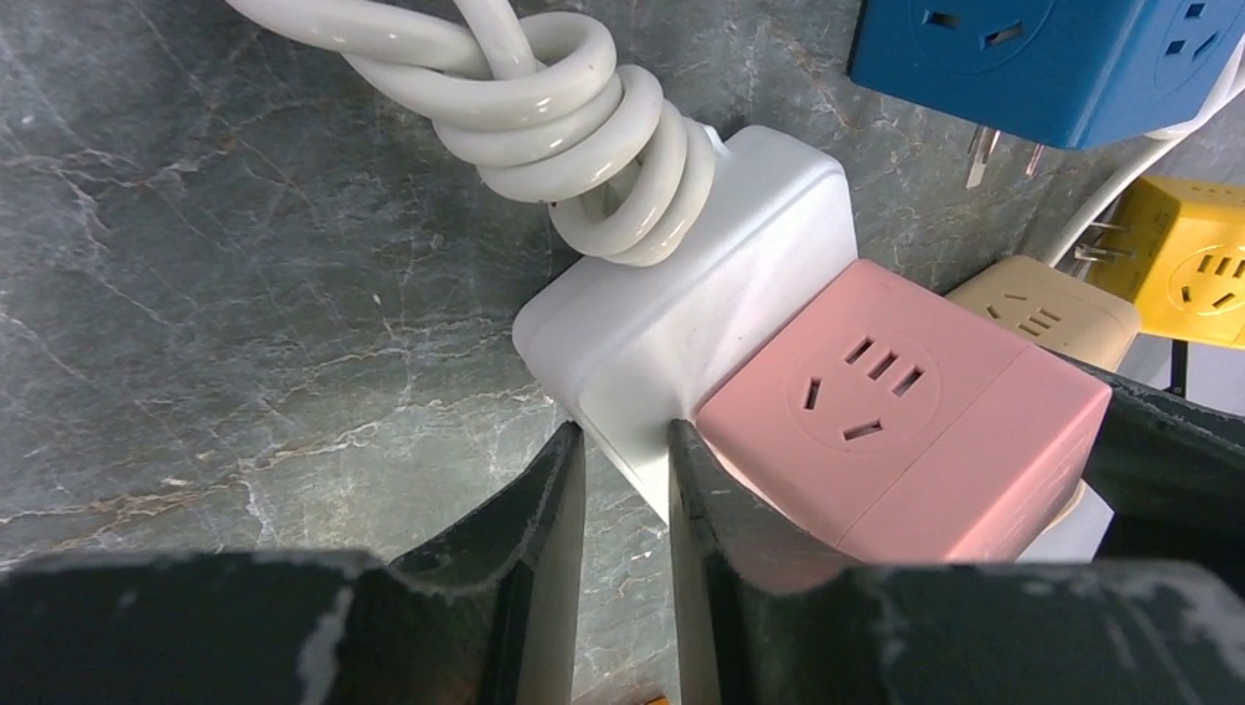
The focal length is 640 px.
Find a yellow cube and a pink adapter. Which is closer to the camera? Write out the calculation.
Yellow cube: pixel (1178, 270), depth ≈ 26.6 cm
Pink adapter: pixel (900, 422), depth ≈ 13.2 cm
Compare the depths: 13.2 < 26.6
Answer: pink adapter
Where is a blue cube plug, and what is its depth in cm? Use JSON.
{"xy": [1073, 74], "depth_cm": 11.8}
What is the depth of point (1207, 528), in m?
0.155
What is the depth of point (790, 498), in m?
0.130
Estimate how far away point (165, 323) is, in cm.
10.4
